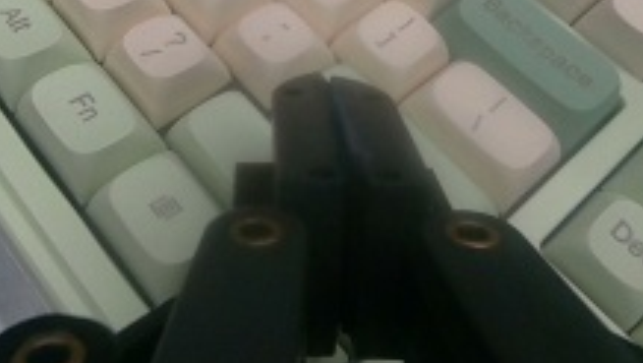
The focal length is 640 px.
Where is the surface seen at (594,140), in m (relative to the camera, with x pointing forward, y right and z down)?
(0.126, 0.052, -0.008)

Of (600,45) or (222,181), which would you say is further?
(600,45)

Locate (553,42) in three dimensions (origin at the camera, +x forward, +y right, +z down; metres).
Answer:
(0.125, 0.045, -0.027)

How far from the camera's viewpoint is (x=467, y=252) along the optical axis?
0.070m

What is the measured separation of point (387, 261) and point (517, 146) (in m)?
0.050

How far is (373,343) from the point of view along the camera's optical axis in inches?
3.13

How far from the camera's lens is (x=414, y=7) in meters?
0.130

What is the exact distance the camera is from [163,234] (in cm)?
9.8

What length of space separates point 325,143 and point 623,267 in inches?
2.31

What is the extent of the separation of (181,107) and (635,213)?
0.080m

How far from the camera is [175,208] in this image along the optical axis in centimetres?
10.0

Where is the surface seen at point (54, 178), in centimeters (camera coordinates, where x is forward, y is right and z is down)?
(10.6, -4.6, 0.0)

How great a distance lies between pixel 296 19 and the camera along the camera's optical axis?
4.76 inches

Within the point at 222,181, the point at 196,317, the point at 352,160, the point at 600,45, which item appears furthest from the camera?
the point at 600,45

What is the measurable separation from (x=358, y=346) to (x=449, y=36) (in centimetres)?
7.1

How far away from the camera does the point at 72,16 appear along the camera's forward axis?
0.116 metres

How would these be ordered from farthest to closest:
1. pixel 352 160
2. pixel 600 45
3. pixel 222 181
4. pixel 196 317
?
pixel 600 45 > pixel 222 181 > pixel 352 160 > pixel 196 317

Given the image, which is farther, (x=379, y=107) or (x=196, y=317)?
(x=379, y=107)

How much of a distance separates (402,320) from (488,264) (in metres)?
0.015

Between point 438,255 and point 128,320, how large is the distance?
50 mm

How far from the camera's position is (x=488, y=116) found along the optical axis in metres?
0.118

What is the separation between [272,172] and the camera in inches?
3.31

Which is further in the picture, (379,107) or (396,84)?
(396,84)
